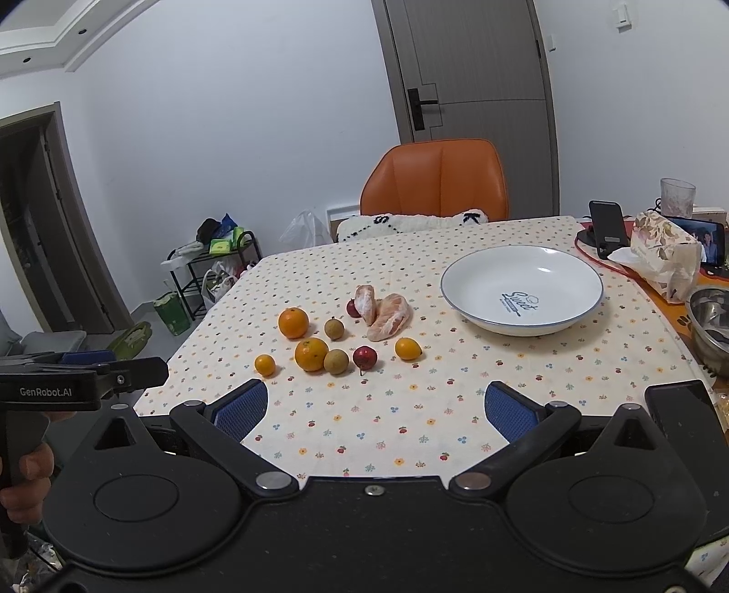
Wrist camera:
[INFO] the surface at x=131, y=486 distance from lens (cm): 4.4
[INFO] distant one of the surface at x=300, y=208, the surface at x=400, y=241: surface at x=300, y=208
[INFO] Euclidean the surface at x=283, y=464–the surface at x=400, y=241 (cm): 51.0
